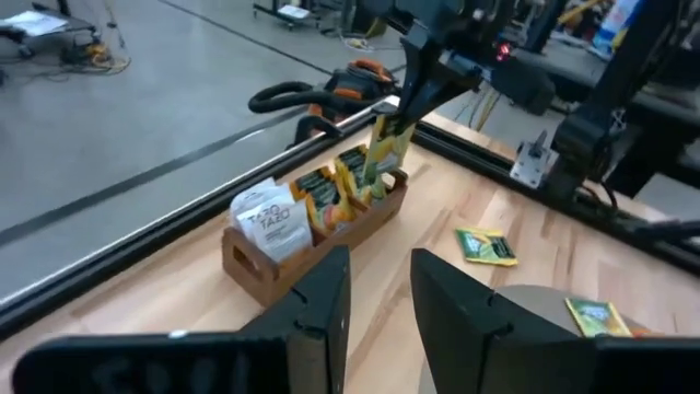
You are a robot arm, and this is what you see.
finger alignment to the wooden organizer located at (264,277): left: 0.10 metres, down: 0.13 metres
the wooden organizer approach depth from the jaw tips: 0.19 metres
